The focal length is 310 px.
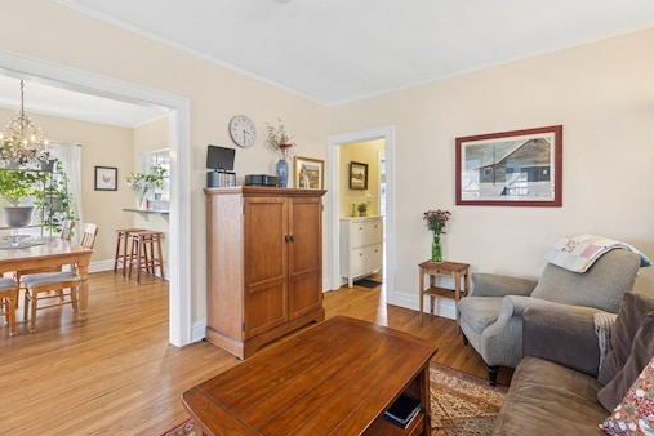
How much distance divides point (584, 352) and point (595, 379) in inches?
4.6

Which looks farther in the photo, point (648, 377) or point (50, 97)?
point (50, 97)

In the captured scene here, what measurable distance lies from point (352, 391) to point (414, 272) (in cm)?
242

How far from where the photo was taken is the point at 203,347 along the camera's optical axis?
272cm

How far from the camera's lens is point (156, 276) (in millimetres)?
4897

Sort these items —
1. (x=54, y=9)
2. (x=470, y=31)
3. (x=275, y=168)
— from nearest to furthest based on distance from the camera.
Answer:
(x=54, y=9)
(x=470, y=31)
(x=275, y=168)

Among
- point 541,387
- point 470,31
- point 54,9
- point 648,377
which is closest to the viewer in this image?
point 648,377

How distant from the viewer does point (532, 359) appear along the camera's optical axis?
1.77 m

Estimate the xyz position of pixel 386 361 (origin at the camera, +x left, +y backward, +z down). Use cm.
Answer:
(-29, -166, 72)

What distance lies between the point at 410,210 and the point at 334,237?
1.17 m

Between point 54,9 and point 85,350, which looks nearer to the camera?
point 54,9

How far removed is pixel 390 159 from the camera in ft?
12.2

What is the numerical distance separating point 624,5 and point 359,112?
2417mm

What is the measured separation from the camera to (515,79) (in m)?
2.97

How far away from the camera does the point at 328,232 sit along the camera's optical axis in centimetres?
432

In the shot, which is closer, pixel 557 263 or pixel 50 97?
pixel 557 263

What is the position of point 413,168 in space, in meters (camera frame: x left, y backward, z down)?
(-0.96, -3.60, -0.58)

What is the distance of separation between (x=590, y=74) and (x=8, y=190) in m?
6.57

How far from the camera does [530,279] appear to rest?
9.72ft

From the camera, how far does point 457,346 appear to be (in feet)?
9.34

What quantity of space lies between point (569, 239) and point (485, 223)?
720mm

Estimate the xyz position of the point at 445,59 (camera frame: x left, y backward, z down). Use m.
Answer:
(-1.10, -2.95, -1.50)

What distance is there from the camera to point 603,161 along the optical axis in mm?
2664
